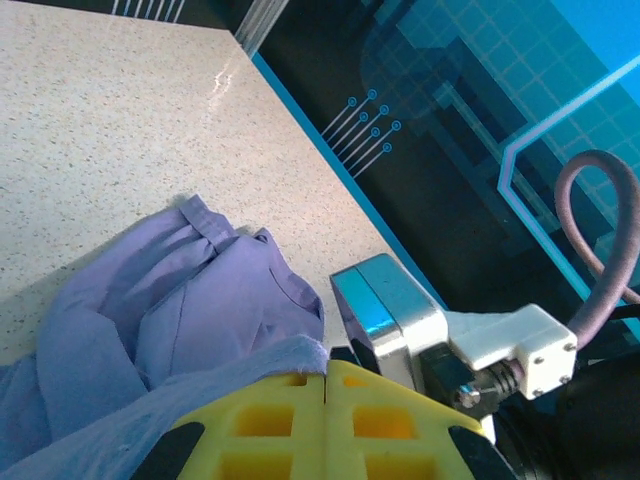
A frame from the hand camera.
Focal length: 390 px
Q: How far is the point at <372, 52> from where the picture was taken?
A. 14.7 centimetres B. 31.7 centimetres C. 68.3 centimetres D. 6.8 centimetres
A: C.
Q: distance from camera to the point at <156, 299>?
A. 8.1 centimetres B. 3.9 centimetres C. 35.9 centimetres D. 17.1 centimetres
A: C.
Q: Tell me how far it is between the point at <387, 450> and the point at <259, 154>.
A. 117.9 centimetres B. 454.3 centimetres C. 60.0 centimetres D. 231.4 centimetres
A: C.
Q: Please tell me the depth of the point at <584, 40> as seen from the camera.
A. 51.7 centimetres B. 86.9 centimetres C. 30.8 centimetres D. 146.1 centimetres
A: A.
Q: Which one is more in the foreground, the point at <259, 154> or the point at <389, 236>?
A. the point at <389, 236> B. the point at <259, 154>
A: B.
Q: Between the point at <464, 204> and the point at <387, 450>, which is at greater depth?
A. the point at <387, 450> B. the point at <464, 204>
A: B.
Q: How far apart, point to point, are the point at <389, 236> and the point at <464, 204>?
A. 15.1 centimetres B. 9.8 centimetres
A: A.
